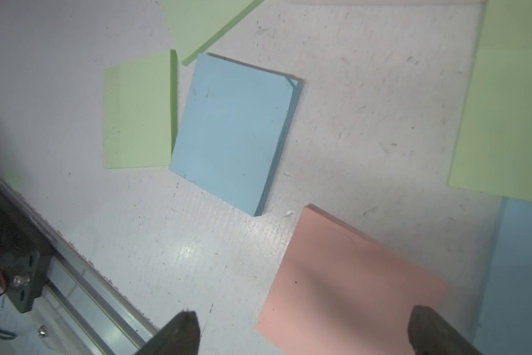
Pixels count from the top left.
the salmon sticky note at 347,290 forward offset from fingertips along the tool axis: 2.7 cm
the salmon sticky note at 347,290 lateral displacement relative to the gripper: 2.9 cm right
